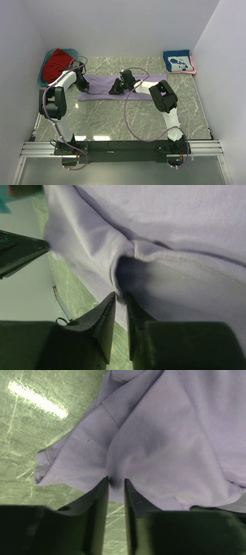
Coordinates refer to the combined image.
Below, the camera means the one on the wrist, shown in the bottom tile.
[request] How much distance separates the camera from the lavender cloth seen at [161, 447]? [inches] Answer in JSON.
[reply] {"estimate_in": 6.4}
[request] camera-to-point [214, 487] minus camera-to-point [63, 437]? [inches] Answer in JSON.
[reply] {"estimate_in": 2.1}
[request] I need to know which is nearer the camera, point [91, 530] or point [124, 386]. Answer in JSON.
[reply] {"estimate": "point [91, 530]"}
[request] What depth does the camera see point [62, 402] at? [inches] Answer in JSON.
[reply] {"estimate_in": 5.5}
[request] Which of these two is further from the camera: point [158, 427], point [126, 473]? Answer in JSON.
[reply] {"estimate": "point [126, 473]"}
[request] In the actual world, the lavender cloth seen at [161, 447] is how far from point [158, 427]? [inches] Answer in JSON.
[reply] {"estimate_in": 0.9}
